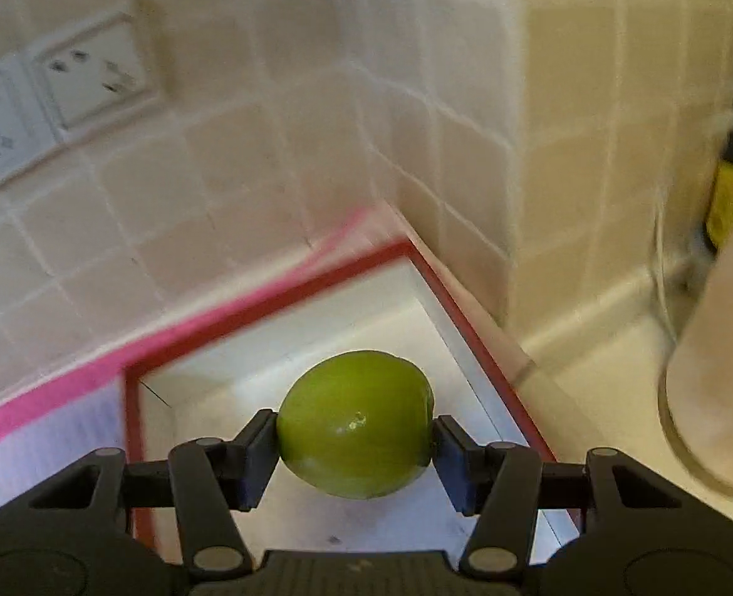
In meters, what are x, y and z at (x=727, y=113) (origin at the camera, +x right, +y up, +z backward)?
(0.306, 0.158, -0.284)

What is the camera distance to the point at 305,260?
42.9 centimetres

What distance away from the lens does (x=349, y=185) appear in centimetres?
42.9

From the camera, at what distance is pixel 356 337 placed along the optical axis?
1.166ft

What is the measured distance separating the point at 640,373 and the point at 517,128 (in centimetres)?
26.0

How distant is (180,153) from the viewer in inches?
13.17

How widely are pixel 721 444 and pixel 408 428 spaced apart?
0.27m

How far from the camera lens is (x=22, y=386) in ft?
1.22

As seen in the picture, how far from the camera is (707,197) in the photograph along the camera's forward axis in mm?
348

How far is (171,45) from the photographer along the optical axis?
27.8 cm

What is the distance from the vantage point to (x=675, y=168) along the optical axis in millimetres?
293

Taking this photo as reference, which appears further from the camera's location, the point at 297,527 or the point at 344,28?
the point at 344,28

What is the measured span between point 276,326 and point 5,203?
243 mm

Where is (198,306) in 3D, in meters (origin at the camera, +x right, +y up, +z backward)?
(-0.157, -0.007, -0.417)

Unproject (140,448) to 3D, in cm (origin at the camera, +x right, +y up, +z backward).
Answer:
(-15.0, -10.0, -27.4)

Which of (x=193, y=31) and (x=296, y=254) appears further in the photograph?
(x=296, y=254)

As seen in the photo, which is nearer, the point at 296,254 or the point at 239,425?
the point at 239,425

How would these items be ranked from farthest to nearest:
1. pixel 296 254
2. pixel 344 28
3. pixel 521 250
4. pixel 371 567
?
pixel 296 254 > pixel 344 28 > pixel 521 250 > pixel 371 567

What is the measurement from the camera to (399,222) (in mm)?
350

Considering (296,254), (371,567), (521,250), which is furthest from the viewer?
(296,254)

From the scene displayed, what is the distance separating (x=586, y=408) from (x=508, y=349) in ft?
0.35

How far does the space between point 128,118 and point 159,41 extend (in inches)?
2.45

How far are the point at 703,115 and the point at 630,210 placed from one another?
4.16 inches
